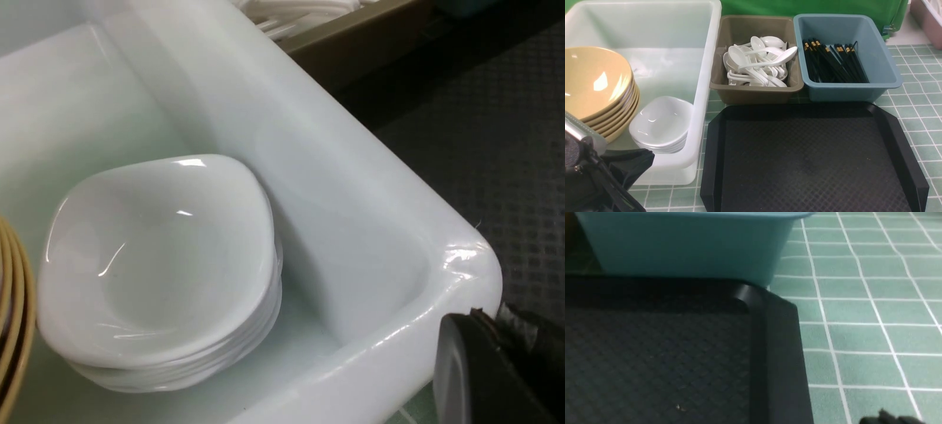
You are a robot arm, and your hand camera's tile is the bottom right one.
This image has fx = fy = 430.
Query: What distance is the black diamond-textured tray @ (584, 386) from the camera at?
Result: about 30.5 cm
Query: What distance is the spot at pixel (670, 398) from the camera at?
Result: about 29.8 cm
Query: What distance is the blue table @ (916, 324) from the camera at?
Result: about 38.9 cm
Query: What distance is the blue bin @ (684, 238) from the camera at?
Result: about 37.7 cm
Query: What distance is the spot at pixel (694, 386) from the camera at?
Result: about 30.9 cm
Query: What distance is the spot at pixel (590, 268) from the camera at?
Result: about 45.3 cm
